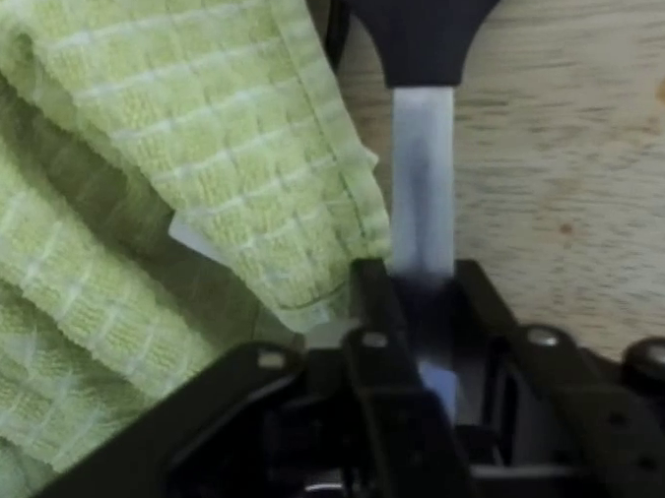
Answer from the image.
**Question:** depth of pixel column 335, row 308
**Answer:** Estimated at 16 cm.

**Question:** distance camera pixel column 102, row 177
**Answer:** I'd estimate 17 cm.

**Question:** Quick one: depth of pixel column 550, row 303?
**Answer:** It's 18 cm away.

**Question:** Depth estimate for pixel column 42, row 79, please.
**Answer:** Somewhere near 14 cm.

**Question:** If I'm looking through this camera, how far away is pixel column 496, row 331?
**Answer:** Maybe 14 cm.

